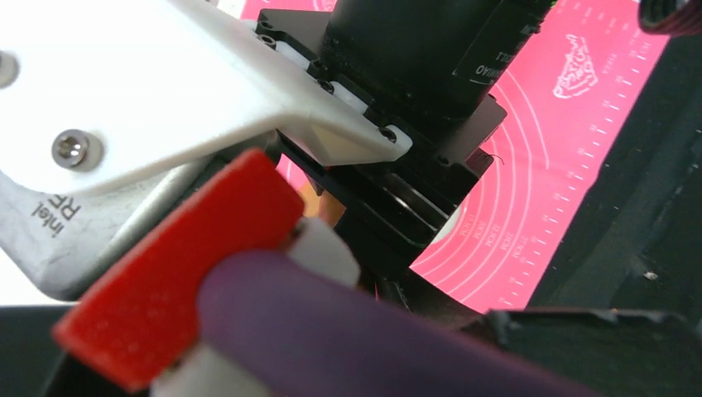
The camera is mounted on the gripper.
what depth is pixel (x=622, y=293) at
A. 16.3 centimeters
B. 28.9 centimeters
=> B. 28.9 centimeters
what depth is pixel (x=536, y=332) at
A. 1.8 centimeters
B. 3.2 centimeters
=> B. 3.2 centimeters
what depth is pixel (x=496, y=73) at
A. 21.1 centimeters
B. 43.9 centimeters
C. 4.9 centimeters
D. 10.1 centimeters
=> D. 10.1 centimeters
what depth is pixel (x=184, y=235) at
A. 1.2 centimeters
B. 3.9 centimeters
C. 2.1 centimeters
=> B. 3.9 centimeters
what depth is pixel (x=526, y=49) at
A. 26.7 centimeters
B. 6.4 centimeters
C. 13.1 centimeters
D. 54.6 centimeters
=> A. 26.7 centimeters
what depth is pixel (x=595, y=294) at
A. 29.1 centimeters
B. 6.8 centimeters
C. 14.1 centimeters
=> A. 29.1 centimeters
Distance of pixel (x=401, y=255) from the lens?
A. 9.4 centimeters
B. 6.0 centimeters
C. 14.8 centimeters
=> A. 9.4 centimeters
